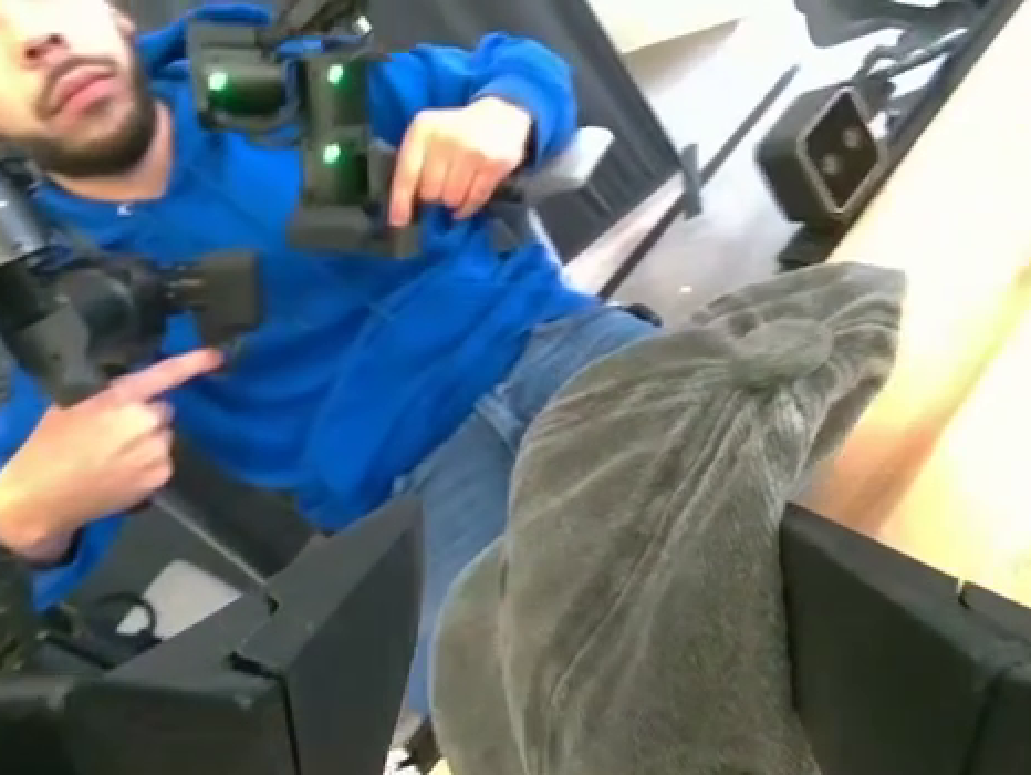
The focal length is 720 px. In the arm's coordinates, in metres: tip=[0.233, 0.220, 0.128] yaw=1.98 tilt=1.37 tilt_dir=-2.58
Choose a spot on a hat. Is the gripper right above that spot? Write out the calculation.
Hat: pixel (671, 510)
Spot straight below the gripper: (598, 526)
Gap right in the picture ≈ 0.012 m
Gap up in the picture ≈ -0.001 m
Picture right, in the arm's axes = (cos(yaw), sin(yaw)) = (cos(1.98), sin(1.98)) = (-0.398, 0.917)
Picture up, in the arm's axes = (-sin(yaw), cos(yaw)) = (-0.917, -0.398)
Move = gap right × picture right + gap up × picture up = 0.012 × (-0.398, 0.917) + (-0.001) × (-0.917, -0.398) = (-0.004, 0.011) m
Target = tip + move = (0.233, 0.220) + (-0.004, 0.011) = (0.229, 0.231) m
Length of the move = √((-0.004)² + 0.011²) = 0.012 m
Lined up (within 0.02 m)? 0.012 < 0.02, so yes
